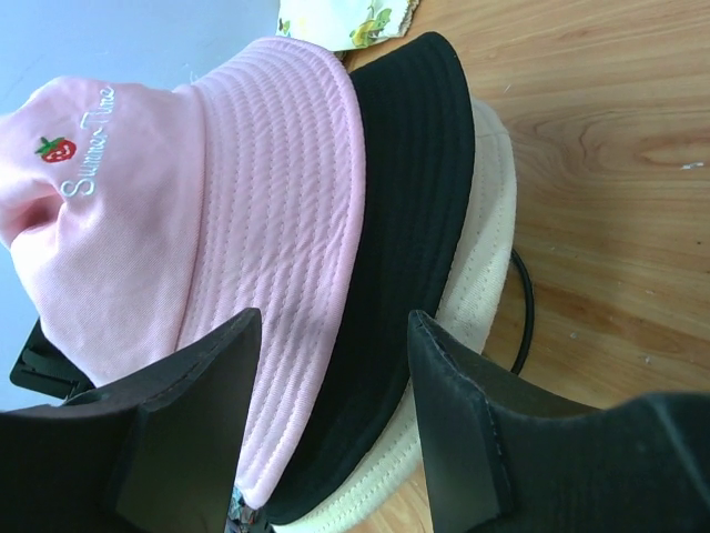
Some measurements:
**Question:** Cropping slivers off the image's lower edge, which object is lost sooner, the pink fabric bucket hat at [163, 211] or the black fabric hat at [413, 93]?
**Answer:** the pink fabric bucket hat

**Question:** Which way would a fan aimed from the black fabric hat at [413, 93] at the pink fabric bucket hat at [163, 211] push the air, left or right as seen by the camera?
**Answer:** left

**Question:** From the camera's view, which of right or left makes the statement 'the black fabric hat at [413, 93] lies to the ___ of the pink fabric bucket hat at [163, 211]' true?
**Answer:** right

